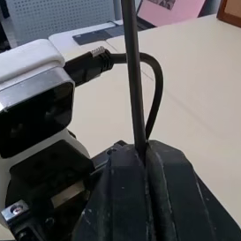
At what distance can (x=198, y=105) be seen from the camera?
0.508 meters

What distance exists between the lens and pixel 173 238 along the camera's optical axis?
0.207 feet

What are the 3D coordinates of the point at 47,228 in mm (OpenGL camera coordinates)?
(-33, -48, -153)

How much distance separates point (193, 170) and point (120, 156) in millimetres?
17

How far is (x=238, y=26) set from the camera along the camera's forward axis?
763 millimetres

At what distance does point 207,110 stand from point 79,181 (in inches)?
14.14

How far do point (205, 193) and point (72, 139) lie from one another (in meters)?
0.132

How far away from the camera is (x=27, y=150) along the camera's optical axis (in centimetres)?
17.3

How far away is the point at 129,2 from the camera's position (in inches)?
3.52

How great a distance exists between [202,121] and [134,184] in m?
0.416

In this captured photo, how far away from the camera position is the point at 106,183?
75mm

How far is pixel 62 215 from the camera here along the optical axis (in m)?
0.162

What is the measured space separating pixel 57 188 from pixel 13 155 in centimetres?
2.7

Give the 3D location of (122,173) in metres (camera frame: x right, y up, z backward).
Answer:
(0.000, -0.012, -0.077)

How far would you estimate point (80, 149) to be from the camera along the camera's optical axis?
0.196m

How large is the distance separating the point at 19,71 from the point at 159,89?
0.420 ft

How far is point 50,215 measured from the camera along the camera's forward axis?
6.25 inches

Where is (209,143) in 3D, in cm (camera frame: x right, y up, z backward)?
(11.1, -2.9, -43.7)
